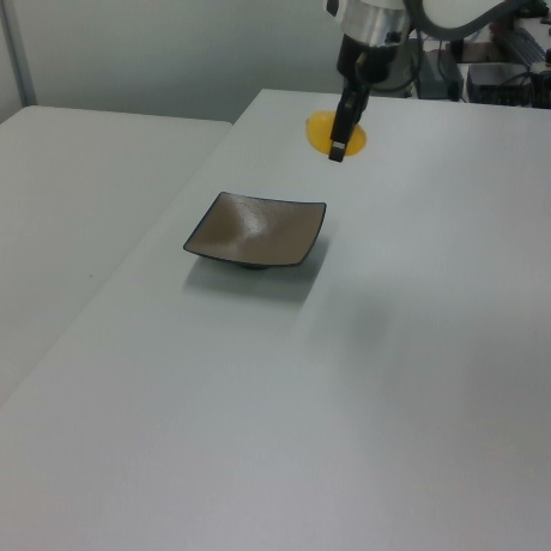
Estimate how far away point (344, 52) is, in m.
0.986
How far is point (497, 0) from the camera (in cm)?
79.8
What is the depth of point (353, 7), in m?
0.939
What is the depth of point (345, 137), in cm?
101.9
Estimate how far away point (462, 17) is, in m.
0.811
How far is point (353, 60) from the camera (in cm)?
97.6
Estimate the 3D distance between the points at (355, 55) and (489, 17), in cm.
19.9
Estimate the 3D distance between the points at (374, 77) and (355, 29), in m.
0.071
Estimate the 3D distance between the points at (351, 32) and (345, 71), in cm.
5.4
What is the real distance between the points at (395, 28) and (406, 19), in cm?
1.8
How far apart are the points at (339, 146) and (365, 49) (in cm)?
13.6
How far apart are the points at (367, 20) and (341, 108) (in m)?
0.115
